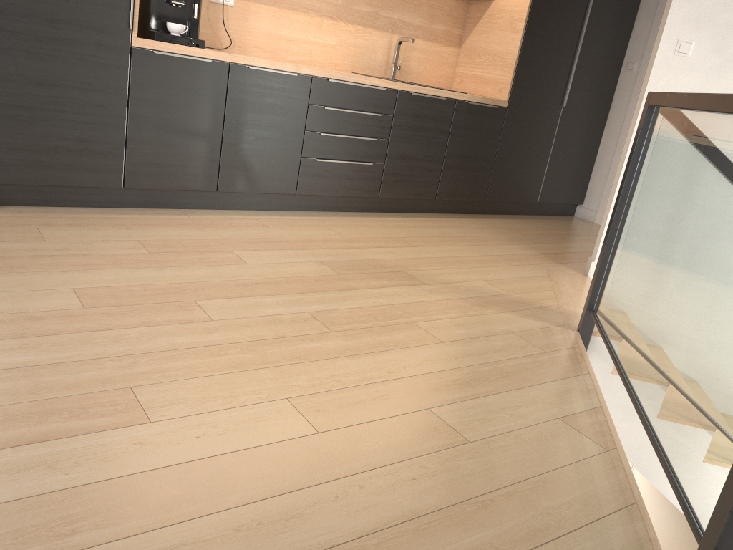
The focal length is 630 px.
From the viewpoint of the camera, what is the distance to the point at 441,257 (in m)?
3.47

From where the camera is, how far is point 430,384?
78.9 inches

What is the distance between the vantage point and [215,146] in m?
3.42

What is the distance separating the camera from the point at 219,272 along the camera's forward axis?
2.64 meters

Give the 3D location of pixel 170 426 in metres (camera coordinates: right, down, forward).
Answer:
(-0.48, 0.37, 1.55)

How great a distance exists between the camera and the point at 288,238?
3.30m

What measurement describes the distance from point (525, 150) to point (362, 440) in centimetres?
366

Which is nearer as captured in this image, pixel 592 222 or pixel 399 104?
pixel 399 104

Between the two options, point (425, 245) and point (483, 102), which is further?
point (483, 102)

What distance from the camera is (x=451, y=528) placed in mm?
1376

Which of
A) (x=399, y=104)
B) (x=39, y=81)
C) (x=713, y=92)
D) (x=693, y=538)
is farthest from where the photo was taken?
(x=693, y=538)

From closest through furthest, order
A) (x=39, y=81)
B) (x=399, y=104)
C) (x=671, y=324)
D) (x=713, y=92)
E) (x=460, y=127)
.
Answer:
(x=671, y=324)
(x=39, y=81)
(x=713, y=92)
(x=399, y=104)
(x=460, y=127)

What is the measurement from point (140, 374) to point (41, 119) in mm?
1743

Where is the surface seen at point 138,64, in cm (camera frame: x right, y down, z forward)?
(-110, -101, 306)

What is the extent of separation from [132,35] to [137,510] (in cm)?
246

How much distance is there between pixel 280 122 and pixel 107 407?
92.2 inches

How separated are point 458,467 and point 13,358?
4.01 feet

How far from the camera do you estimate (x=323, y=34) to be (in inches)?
165

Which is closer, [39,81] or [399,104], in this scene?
[39,81]

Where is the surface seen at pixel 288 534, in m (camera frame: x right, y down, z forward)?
(-0.16, 0.52, 1.27)

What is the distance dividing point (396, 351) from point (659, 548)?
101cm

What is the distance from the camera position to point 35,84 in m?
2.85

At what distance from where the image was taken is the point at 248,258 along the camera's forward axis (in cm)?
288
